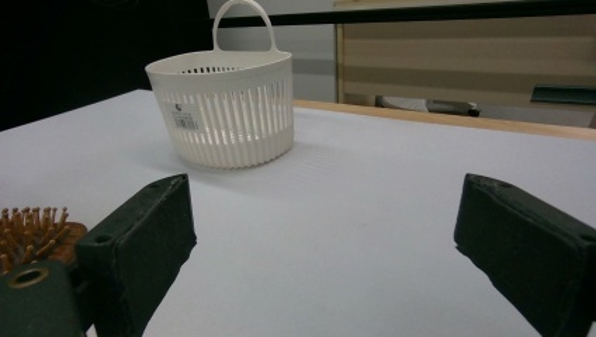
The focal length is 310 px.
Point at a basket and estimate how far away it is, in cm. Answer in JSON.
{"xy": [222, 90], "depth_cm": 27.0}
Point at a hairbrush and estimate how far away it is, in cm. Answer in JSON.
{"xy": [38, 235], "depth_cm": 20.9}
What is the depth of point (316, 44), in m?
1.458
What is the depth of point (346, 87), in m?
1.520
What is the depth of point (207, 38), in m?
1.439
